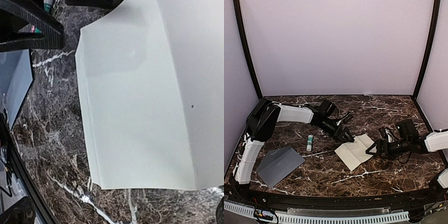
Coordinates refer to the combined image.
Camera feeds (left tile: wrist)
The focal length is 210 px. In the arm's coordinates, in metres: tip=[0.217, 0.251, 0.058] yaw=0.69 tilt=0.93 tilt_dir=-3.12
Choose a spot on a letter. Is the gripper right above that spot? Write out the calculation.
Letter: at (199, 78)
Spot straight below the gripper: (182, 187)
Offset right in the image ~ 0.013 m
Offset up in the image ~ 0.069 m
Image right, in the arm's axes = (cos(yaw), sin(yaw)) = (cos(0.69), sin(0.69)) = (0.771, 0.637)
Image up, in the arm's axes = (-sin(yaw), cos(yaw)) = (-0.637, 0.771)
Move = offset right * image right + offset up * image up = 0.013 * (0.771, 0.637) + 0.069 * (-0.637, 0.771) = (-0.034, 0.061) m
New position = tip + move = (0.217, 0.251) + (-0.034, 0.061) = (0.183, 0.312) m
Length of the move = sqrt((-0.034)**2 + 0.061**2) = 0.070 m
Lined up (within 0.02 m)? 0.070 >= 0.02, so no
